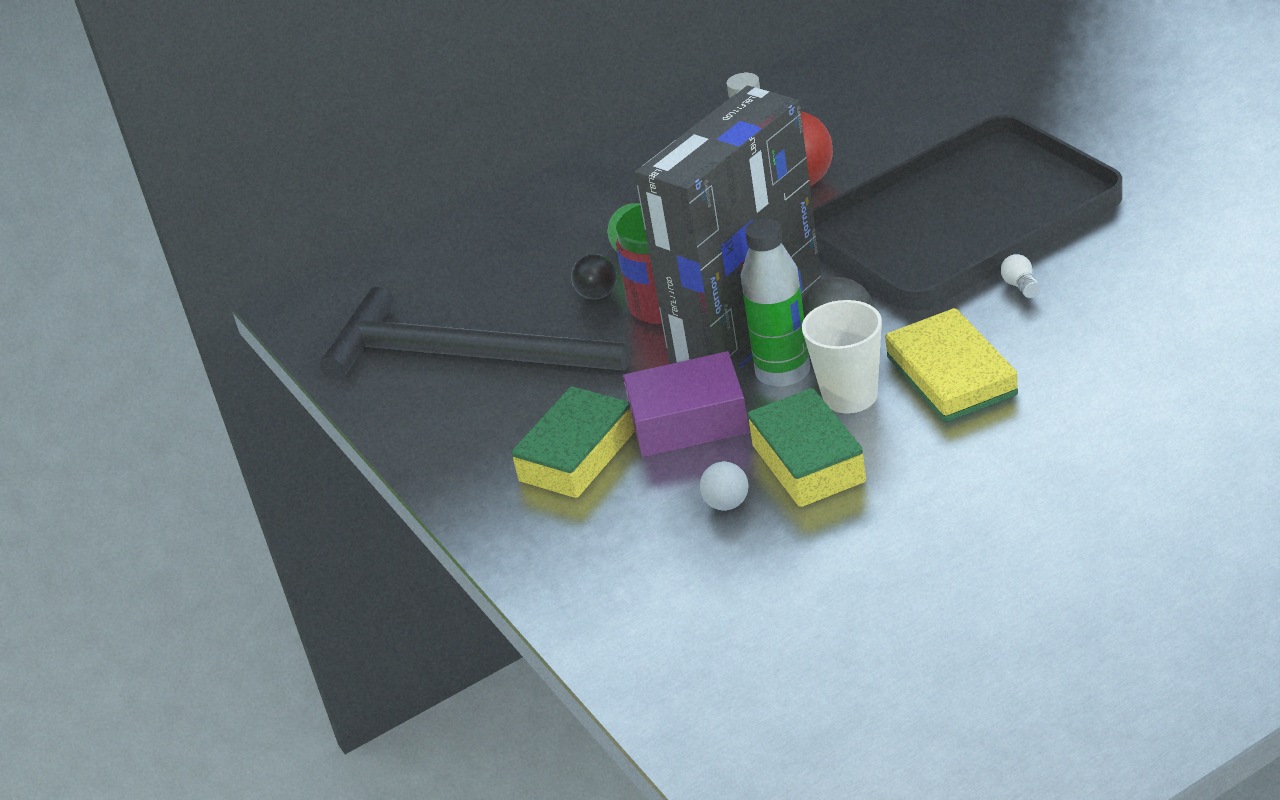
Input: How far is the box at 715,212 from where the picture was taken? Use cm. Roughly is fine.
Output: 179 cm.
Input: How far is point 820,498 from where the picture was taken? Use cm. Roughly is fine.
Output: 174 cm.
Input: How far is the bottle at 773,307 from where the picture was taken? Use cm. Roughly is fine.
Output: 181 cm.
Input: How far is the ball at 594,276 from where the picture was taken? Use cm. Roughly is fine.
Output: 198 cm.
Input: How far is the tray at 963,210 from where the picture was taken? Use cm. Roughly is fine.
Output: 203 cm.
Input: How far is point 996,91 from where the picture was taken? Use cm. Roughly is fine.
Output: 219 cm.
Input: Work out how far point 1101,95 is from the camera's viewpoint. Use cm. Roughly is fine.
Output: 215 cm.
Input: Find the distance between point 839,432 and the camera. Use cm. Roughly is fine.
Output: 175 cm.
